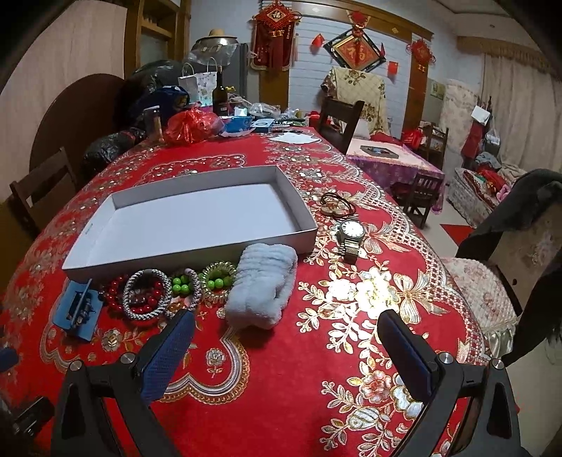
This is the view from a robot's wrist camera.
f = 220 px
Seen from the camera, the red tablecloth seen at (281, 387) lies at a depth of 6 in.
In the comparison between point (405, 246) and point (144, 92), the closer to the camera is point (405, 246).
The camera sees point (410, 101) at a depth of 88 in.
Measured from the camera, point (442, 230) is 65 in away.
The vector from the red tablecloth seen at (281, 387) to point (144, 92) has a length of 60 in.
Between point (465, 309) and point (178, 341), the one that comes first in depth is point (178, 341).
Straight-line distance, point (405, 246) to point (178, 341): 12 in.
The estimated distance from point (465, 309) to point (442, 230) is 77 in.
